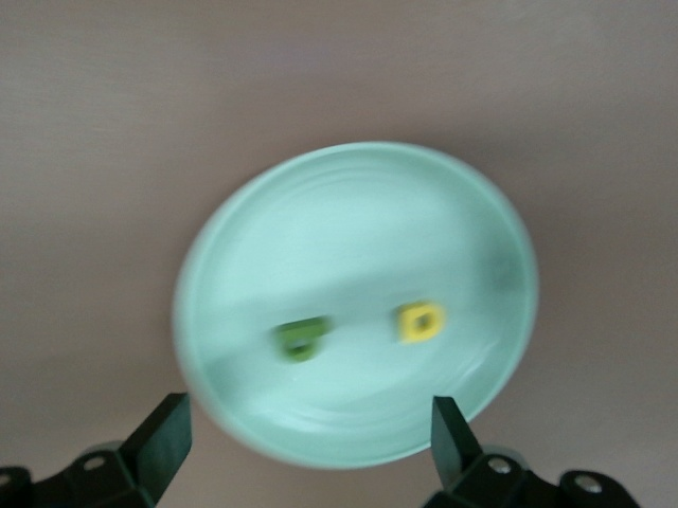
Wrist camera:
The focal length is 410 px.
Question: If the gripper was sweeping leftward in the camera view to line up with the yellow letter at (418, 321) and stopped now, which describes its error, stopped short or overshot?
Answer: overshot

Question: Printed on a clear overhead transparency and flipped over, which side of the dark green letter at (301, 339) would the yellow letter at (418, 321) show up on, left or right?
Answer: left

